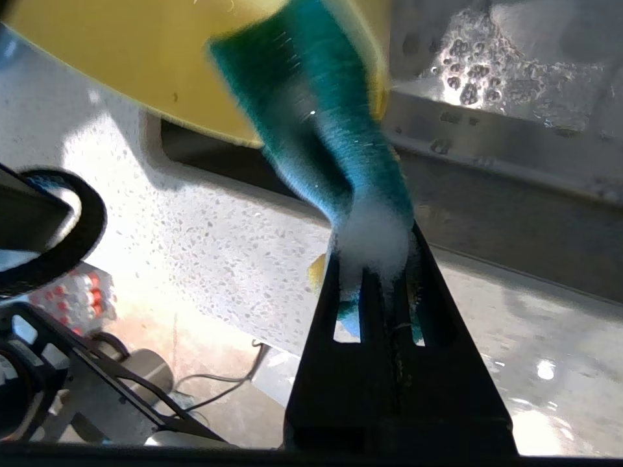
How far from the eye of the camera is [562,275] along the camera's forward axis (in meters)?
0.211

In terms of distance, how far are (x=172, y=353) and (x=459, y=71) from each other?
5.005 feet

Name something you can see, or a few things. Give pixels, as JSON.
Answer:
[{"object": "foamy green sponge", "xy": [322, 123]}]

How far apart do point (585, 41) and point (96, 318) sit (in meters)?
1.872

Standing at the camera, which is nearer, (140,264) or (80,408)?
(140,264)

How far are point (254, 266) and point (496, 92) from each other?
257mm

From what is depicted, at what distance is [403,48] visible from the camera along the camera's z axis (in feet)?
1.236

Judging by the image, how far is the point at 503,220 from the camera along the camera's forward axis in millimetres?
272

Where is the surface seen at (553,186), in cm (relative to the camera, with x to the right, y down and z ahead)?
(21.2, -4.1, 35.2)

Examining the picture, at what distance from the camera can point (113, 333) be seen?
176.2cm

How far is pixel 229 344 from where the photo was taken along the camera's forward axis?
147.5cm

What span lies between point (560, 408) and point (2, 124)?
0.429 metres

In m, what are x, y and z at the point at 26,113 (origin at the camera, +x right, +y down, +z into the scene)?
(-0.210, -0.089, 0.323)

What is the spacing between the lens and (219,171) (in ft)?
0.927

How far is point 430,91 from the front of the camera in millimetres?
378

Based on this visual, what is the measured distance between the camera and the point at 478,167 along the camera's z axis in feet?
1.233

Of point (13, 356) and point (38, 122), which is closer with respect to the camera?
point (38, 122)

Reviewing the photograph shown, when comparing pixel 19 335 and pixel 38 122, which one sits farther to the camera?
pixel 19 335
